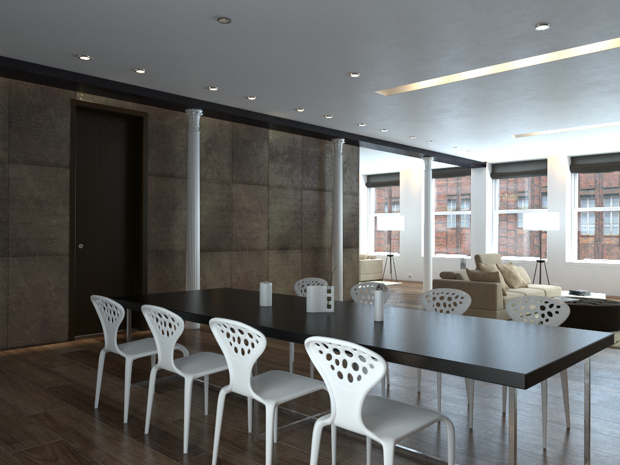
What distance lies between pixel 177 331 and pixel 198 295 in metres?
1.46

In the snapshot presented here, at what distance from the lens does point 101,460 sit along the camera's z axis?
2.97 meters

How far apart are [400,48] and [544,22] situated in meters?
1.25

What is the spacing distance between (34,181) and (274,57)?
2991 mm

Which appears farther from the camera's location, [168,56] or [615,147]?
[615,147]

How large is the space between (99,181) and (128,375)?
3.79 metres

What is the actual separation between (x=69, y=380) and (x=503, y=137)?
8.03 meters

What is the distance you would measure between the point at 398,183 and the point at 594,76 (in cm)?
913

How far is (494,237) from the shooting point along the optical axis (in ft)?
43.2

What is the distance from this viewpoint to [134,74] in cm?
590

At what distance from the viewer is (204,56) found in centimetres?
526

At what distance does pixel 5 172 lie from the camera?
18.7ft

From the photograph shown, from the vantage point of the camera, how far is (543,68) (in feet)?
18.3

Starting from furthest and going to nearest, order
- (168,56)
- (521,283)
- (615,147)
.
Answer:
(615,147)
(521,283)
(168,56)

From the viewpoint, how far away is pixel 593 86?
626cm

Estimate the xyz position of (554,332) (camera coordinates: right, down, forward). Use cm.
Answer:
(133, 54, 292)

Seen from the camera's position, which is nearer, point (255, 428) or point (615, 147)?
point (255, 428)

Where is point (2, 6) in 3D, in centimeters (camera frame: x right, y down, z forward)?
(-237, -174, 414)

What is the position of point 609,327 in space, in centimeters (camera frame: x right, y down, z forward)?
(383, 122, 687)

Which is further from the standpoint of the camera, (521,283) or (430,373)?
(521,283)

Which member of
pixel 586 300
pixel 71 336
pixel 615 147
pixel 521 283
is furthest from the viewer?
pixel 615 147

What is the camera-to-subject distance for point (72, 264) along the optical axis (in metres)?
6.22

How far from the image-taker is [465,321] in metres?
3.24
